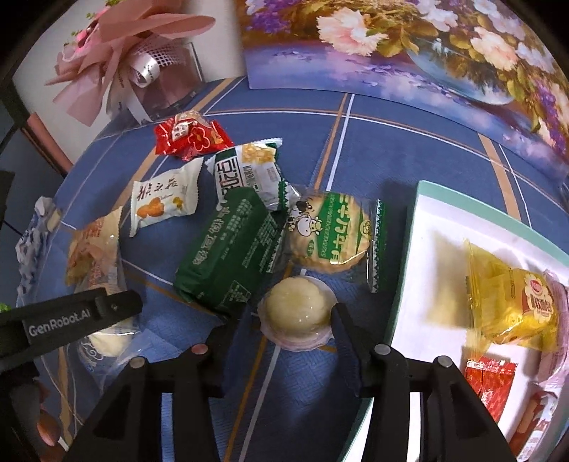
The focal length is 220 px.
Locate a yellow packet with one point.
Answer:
[512,302]

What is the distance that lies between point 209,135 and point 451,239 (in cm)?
23.4

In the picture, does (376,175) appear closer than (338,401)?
No

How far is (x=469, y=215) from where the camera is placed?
4.81 inches

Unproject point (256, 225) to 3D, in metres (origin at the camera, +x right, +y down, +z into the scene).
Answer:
(-0.018, -0.014, 0.125)

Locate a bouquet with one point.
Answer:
(117,59)

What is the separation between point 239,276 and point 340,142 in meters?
0.16

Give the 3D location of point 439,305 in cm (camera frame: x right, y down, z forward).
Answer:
(9.9, 3.7, 11.5)

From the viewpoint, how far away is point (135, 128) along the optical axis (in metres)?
0.30

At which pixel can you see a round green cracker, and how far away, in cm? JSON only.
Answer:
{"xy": [334, 230], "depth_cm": 12.8}

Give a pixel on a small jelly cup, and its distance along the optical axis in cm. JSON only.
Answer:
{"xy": [297, 309], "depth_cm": 10.8}

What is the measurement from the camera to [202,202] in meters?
0.18

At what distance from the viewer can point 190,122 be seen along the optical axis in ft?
0.55

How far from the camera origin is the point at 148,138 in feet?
0.86

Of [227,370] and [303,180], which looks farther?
[303,180]

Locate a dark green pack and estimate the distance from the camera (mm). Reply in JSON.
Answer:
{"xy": [227, 248], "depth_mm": 110}

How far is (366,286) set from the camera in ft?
0.43

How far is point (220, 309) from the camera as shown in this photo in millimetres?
111

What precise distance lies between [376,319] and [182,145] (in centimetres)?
22.4

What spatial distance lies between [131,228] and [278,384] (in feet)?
0.63

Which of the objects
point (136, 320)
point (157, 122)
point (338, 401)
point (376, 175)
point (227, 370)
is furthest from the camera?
point (157, 122)

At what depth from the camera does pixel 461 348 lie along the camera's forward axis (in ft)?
0.33

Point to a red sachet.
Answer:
(490, 376)
